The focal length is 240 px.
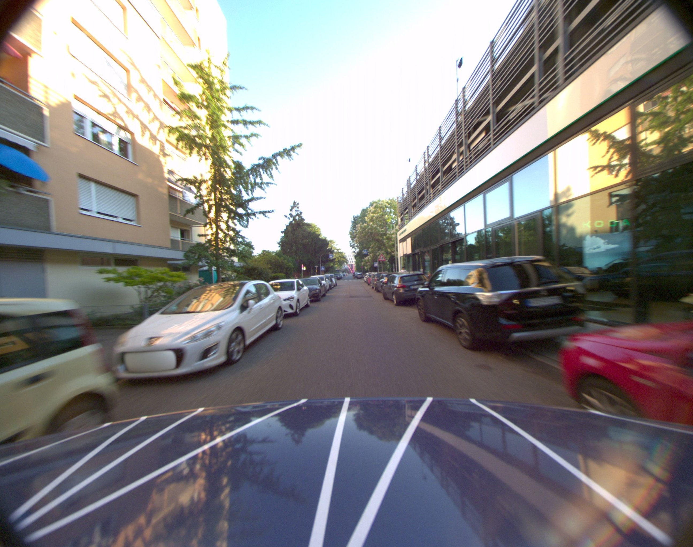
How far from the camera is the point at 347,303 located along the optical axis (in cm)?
1370

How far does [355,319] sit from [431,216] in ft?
34.6

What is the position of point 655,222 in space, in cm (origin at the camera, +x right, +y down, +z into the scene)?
(1833, -318, 1452)

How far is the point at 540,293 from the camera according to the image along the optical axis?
12.4 feet

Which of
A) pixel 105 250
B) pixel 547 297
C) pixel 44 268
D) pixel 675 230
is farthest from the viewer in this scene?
pixel 675 230

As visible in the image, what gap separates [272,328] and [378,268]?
5697 centimetres

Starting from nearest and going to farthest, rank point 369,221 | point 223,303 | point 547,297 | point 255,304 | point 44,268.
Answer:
point 547,297 < point 223,303 < point 255,304 < point 44,268 < point 369,221

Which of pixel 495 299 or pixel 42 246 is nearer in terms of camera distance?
pixel 495 299

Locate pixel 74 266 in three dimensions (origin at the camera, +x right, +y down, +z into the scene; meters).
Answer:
(-9.41, -0.32, 8.38)

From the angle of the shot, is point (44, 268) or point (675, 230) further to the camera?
point (675, 230)

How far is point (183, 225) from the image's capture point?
18.1 metres

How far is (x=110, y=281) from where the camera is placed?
8369mm

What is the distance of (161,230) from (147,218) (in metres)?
0.88

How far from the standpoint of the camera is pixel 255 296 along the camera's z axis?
5.92m

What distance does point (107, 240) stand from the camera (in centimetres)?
947

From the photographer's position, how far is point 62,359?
2.07 meters

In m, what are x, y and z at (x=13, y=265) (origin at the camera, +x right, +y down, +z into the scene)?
(-9.45, -0.31, 6.88)

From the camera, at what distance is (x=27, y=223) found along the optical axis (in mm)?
6862

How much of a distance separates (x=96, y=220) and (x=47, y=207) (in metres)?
1.72

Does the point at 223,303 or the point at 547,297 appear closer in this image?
the point at 547,297

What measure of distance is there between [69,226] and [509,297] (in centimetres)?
1285

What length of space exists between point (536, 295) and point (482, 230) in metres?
7.26

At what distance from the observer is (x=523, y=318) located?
3750mm
